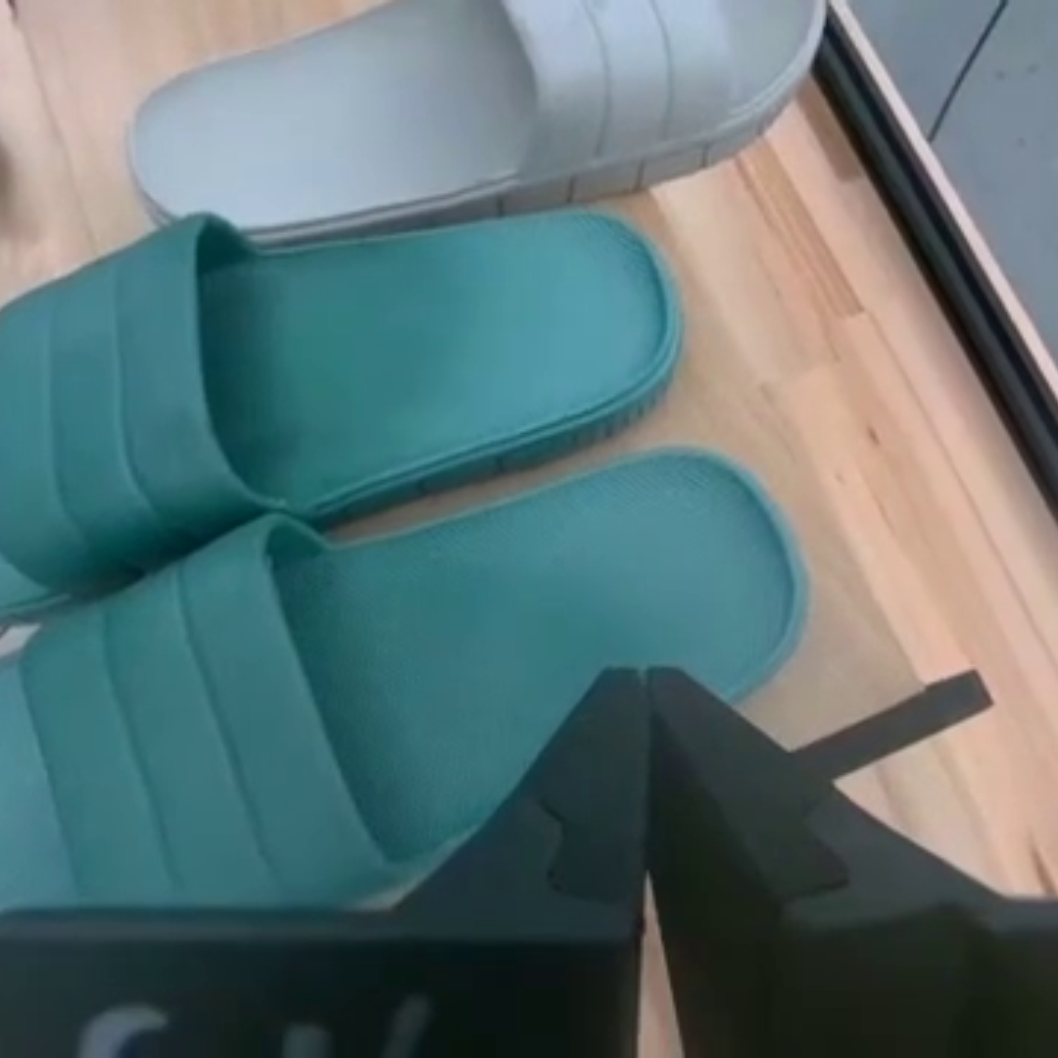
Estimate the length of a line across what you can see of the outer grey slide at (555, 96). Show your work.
True size ≈ 23.4 cm
Opposite edges: (131, 145), (806, 68)
Size in the image = √((806 − 131)² + (145 − 68)²) = 679 px
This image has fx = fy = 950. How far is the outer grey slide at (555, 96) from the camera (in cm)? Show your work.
Distance from the camera = focal length × true size ÷ size in the image = 950 × 23.4 ÷ 679 = 32.7 cm
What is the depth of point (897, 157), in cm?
51.0
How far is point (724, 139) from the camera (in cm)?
33.2
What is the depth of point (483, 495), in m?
0.293
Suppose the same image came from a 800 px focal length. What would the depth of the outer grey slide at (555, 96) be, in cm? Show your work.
Distance from the camera = focal length × true size ÷ size in the image = 800 × 23.4 ÷ 679 = 27.6 cm
